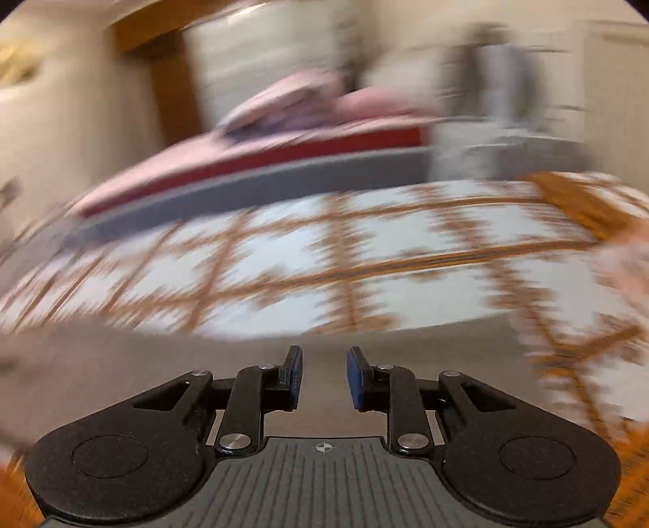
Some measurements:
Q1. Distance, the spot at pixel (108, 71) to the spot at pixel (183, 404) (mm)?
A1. 4593 millimeters

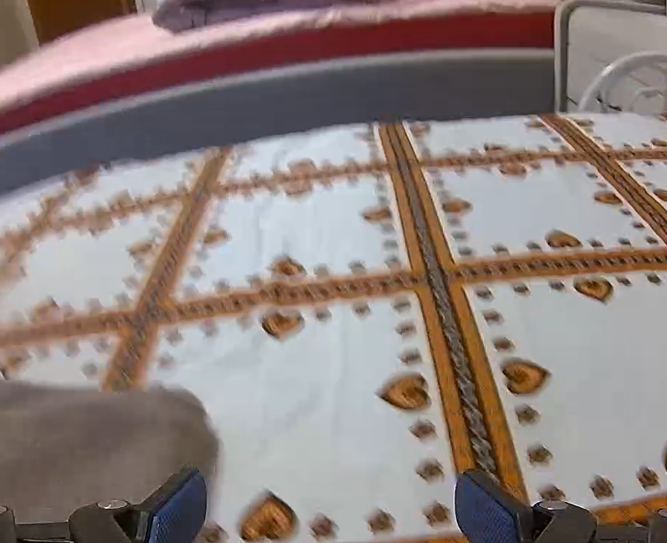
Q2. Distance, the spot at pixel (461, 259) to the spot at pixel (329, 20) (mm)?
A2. 908 millimeters

